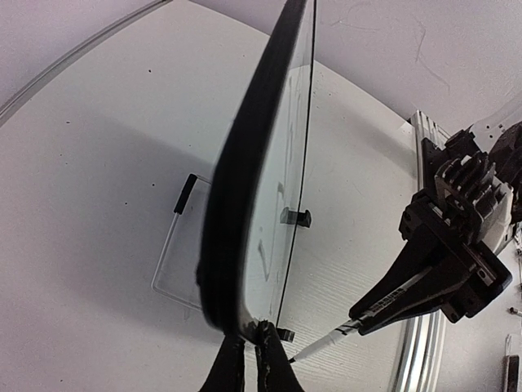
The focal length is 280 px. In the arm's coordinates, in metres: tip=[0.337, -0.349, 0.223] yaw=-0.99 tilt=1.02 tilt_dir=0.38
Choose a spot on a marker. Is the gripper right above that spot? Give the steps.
Marker: pixel (351, 327)
Going straight down, the gripper lands at: (193, 337)
Offset right in the image ≈ 0.088 m
Offset up in the image ≈ 0.002 m
Image right, in the arm's axes = (cos(yaw), sin(yaw)) = (cos(-0.99), sin(-0.99)) = (0.549, -0.836)
Image up, in the arm's axes = (-sin(yaw), cos(yaw)) = (0.836, 0.549)
Move = offset right × image right + offset up × image up = 0.088 × (0.549, -0.836) + 0.002 × (0.836, 0.549) = (0.050, -0.072) m
Target = tip + move = (0.337, -0.349) + (0.050, -0.072) = (0.387, -0.421) m
Distance to move = √(0.050² + (-0.072)²) = 0.088 m
Lined up (within 0.02 m)? 0.088 ≥ 0.02, so no
